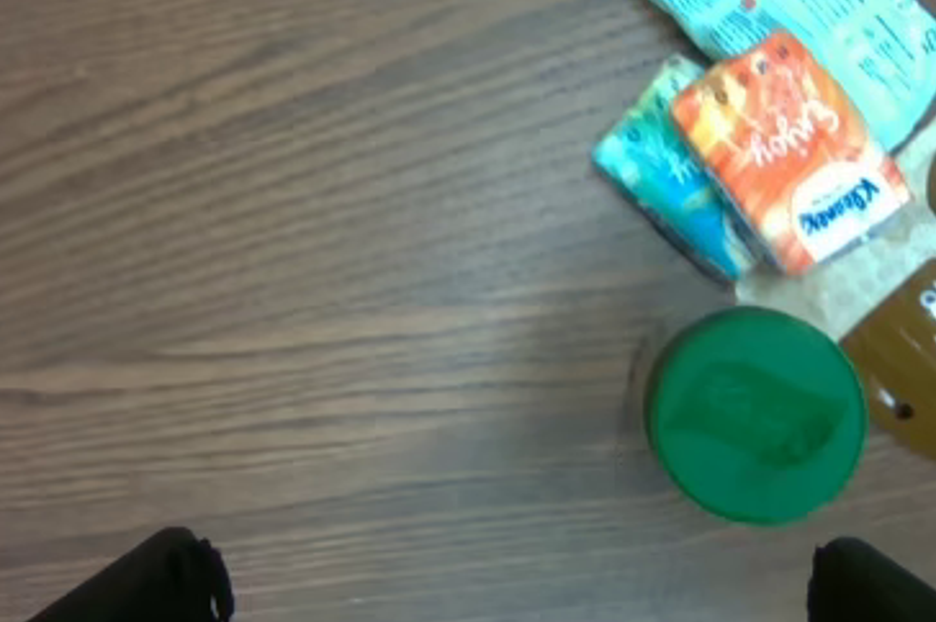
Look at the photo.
(1) Width across the orange packet at <772, 122>, please. Answer in centimeters.
Solution: approximately 5 cm
(2) Planning a pinch grasp: is the round green cap at <754, 407> narrower than the 3 cm finger gap? Yes or no?
Solution: no
(3) What is the longest measurement of the orange packet at <772, 122>? Answer in centimeters.
Solution: approximately 8 cm
(4) Any idea how far the orange packet at <772, 122> is from the round green cap at <754, 407>? Answer in centimeters.
Solution: approximately 10 cm
